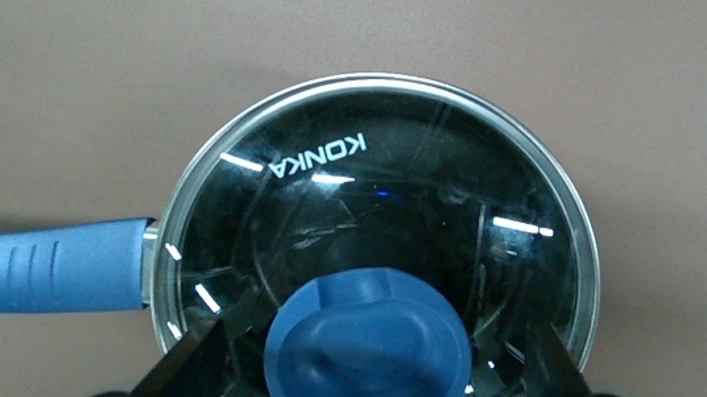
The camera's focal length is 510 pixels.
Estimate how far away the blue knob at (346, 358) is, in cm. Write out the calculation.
True size: about 5.8 cm
Edge pixels: (264, 358), (471, 358)
Size in the image = 471 - 264 = 207 px
Depth = focal length * true size / size in the image = 510 * 5.8 / 207 = 14.3 cm
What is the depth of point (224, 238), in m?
0.18
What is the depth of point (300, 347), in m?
0.14
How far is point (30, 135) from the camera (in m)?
0.28
